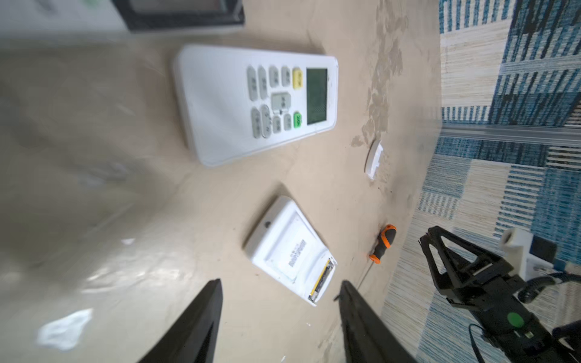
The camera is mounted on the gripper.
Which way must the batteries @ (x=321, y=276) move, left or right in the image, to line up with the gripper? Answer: left
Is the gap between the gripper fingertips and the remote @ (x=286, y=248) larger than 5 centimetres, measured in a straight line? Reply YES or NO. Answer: YES
